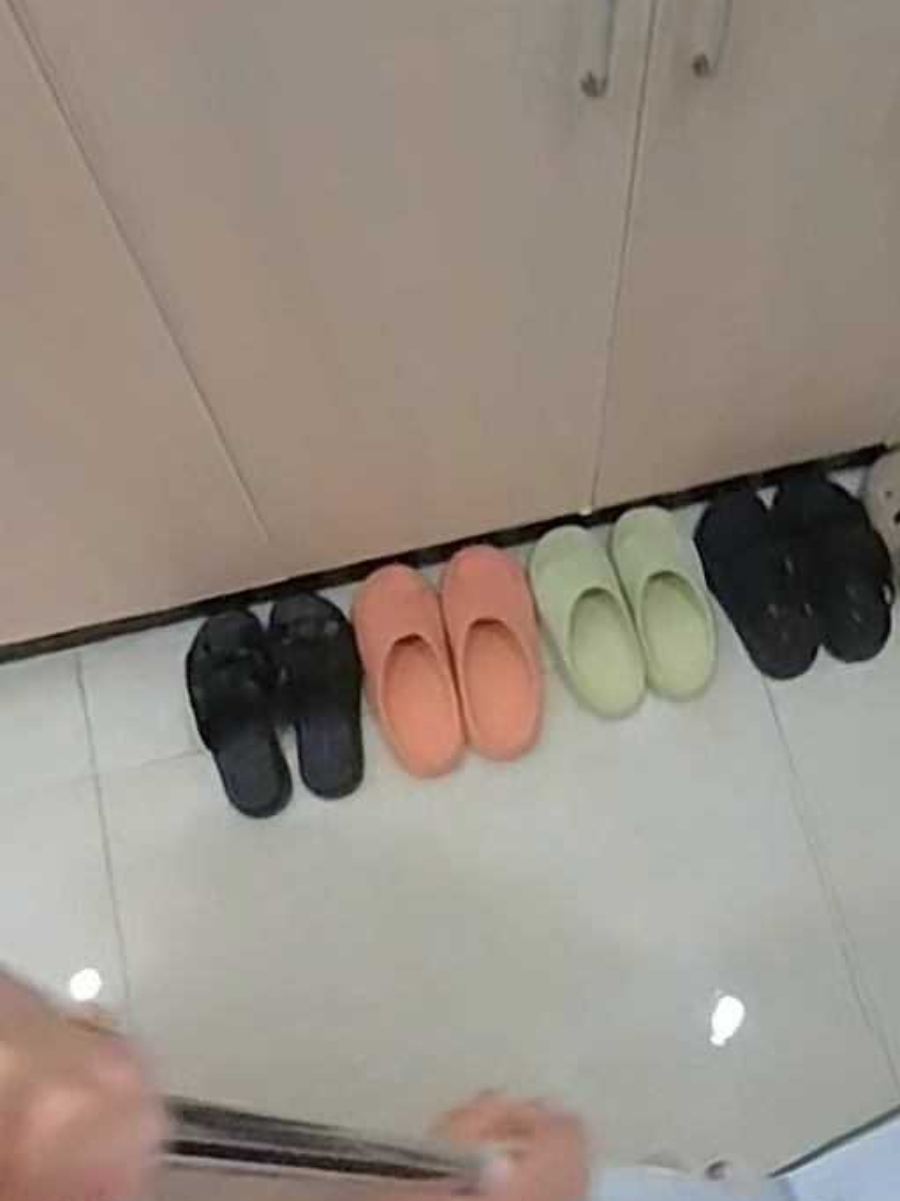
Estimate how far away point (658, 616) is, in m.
1.284
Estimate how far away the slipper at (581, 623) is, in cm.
128.4
